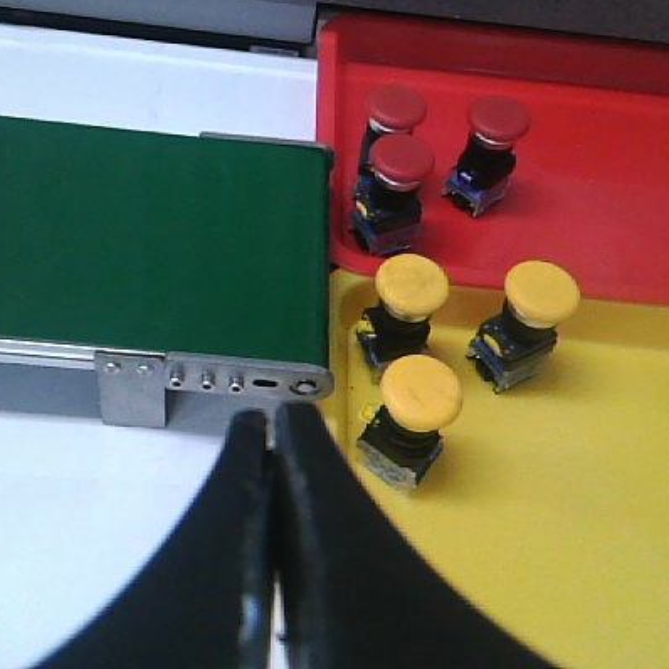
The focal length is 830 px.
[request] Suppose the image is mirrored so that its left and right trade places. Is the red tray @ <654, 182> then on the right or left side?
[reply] left
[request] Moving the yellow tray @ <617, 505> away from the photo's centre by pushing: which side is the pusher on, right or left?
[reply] left
